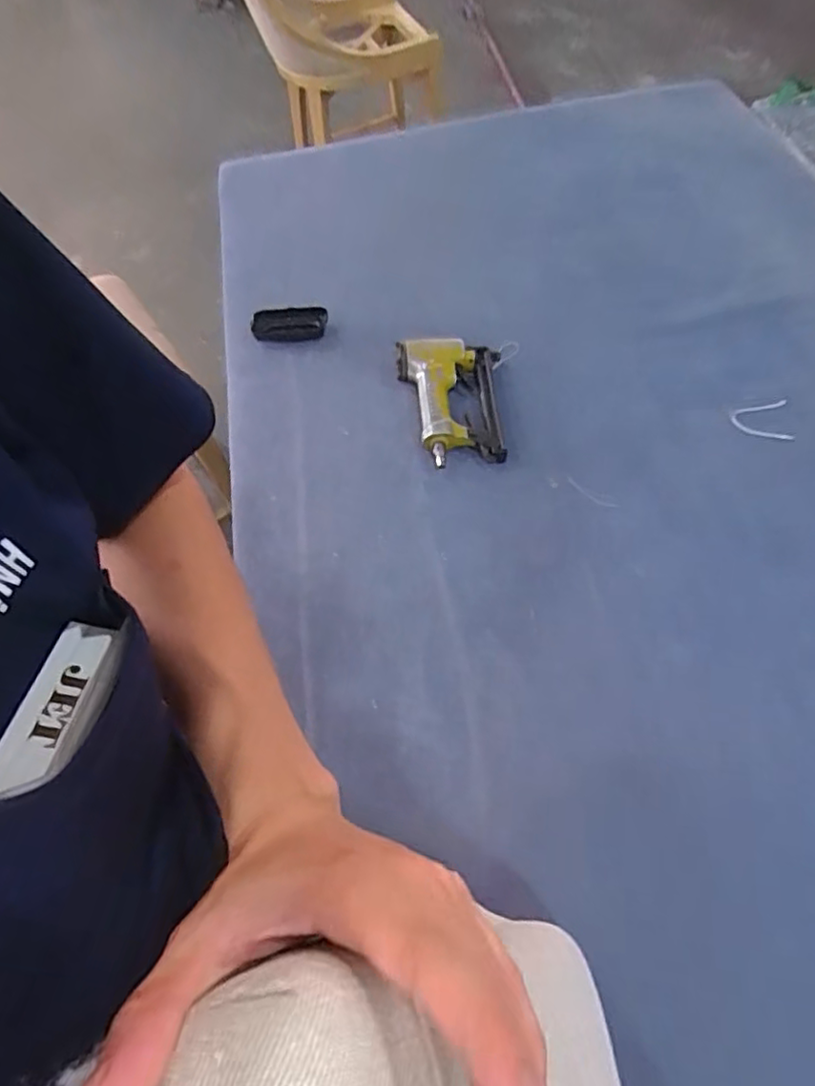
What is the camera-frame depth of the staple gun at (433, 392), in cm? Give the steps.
Edges: (441, 337), (441, 469)
Actual size across the view ~ 16.6 cm
Apparent size = 469 - 337 = 132 px
Focal length ~ 620 px
Distance = focal length * actual size / apparent size = 620 * 16.6 / 132 = 78.0 cm
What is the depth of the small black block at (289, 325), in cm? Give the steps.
Edges: (250, 327), (327, 323)
Actual size across the view ~ 10.9 cm
Apparent size = sqrt((327 - 250)**2 + (327 - 323)**2) = 77 px
Distance = focal length * actual size / apparent size = 620 * 10.9 / 77 = 87.8 cm
